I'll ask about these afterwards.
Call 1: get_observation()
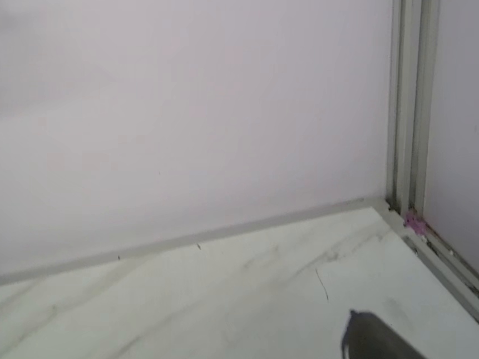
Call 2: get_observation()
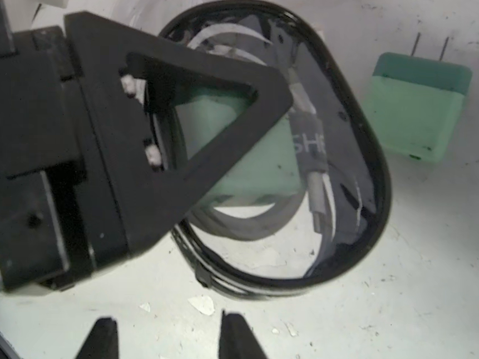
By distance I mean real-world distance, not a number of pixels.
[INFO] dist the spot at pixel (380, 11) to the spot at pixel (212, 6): 13.8 cm
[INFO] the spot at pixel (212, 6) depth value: 14.5 cm
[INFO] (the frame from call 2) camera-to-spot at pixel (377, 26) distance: 24.0 cm
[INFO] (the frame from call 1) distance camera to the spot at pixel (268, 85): 44.0 cm
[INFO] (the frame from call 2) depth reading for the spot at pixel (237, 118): 12.5 cm
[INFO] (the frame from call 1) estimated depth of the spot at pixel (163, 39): 38.5 cm
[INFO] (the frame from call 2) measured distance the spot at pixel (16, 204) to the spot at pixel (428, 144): 19.0 cm
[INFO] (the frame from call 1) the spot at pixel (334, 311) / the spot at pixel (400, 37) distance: 28.0 cm
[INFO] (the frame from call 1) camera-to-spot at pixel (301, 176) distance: 51.3 cm
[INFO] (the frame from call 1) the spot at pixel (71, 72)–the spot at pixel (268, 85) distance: 22.6 cm
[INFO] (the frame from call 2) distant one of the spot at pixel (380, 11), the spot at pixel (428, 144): the spot at pixel (380, 11)
